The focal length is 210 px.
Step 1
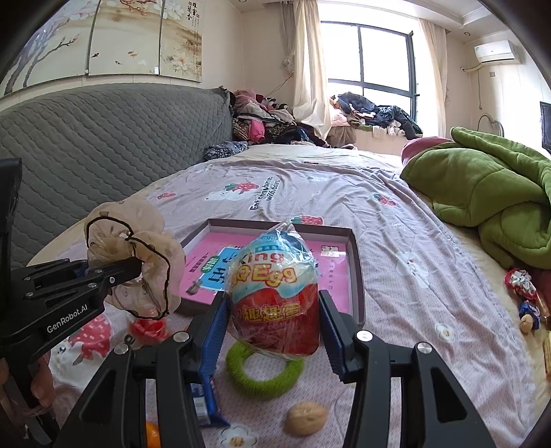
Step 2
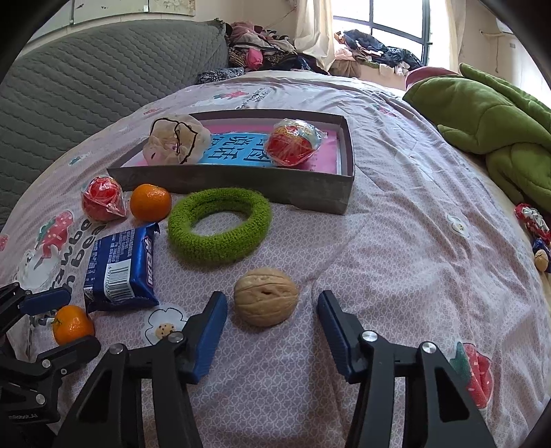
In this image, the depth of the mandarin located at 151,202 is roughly 0.5 ft.
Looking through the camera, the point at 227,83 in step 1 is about 6.0 ft away.
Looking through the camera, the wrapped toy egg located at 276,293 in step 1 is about 0.3 ft away.
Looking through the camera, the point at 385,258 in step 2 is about 0.5 ft away.
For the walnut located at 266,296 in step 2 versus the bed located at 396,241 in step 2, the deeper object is the bed.
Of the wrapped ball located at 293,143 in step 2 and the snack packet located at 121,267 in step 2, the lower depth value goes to the snack packet.
